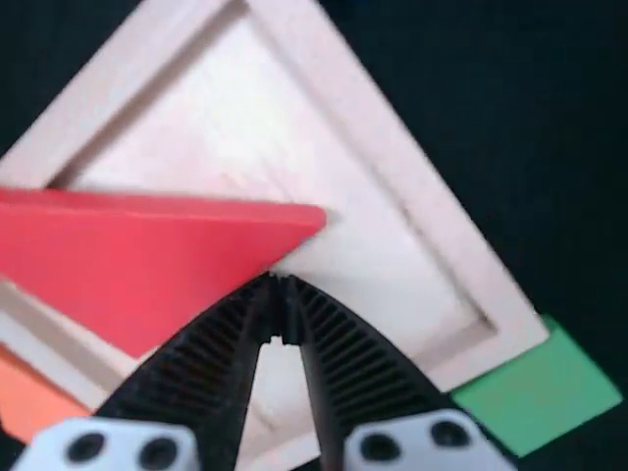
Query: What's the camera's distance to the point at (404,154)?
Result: The camera sees the point at (404,154) at a depth of 0.101 m.
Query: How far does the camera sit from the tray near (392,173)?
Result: The tray near (392,173) is at a depth of 0.103 m.
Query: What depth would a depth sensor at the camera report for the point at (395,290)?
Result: The point at (395,290) is at a depth of 0.125 m.
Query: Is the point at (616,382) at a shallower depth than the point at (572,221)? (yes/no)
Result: No
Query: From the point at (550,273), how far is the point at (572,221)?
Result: The actual distance between the point at (550,273) and the point at (572,221) is close to 0.017 m.
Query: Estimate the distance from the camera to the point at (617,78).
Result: The point at (617,78) appears at a camera distance of 0.105 m.
